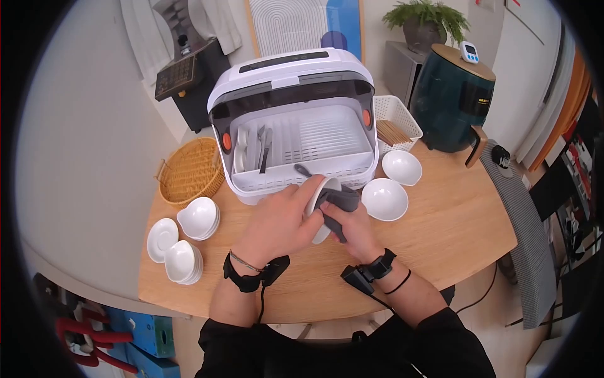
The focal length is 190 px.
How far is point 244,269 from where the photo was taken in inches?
8.98

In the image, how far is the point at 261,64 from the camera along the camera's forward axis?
324 mm

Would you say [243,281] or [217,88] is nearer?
[243,281]

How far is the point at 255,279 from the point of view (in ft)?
0.792

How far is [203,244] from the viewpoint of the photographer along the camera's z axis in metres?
0.444

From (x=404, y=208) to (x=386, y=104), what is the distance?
14.19 inches

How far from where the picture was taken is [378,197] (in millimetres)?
446

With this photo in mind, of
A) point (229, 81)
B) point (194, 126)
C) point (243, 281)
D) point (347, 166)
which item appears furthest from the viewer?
point (194, 126)

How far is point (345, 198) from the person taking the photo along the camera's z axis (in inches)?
13.66

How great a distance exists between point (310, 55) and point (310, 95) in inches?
13.84

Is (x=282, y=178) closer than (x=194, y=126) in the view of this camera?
Yes

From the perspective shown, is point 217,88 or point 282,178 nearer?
point 217,88

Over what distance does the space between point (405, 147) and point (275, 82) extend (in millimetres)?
392

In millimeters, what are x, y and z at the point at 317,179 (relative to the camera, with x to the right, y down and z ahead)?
(7, -5, 286)

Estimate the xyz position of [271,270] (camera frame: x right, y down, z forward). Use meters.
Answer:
(-0.065, 0.138, 0.280)

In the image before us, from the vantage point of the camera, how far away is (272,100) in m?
0.639

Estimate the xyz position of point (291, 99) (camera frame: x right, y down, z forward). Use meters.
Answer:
(-0.077, -0.308, 0.663)

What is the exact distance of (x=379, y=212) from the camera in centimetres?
44.2

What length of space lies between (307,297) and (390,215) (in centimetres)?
26.8

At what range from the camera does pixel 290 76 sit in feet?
1.009

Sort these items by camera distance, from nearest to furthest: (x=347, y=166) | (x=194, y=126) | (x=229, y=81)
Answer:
(x=229, y=81)
(x=347, y=166)
(x=194, y=126)

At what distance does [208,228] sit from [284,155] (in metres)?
0.280

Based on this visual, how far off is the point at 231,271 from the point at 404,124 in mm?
604
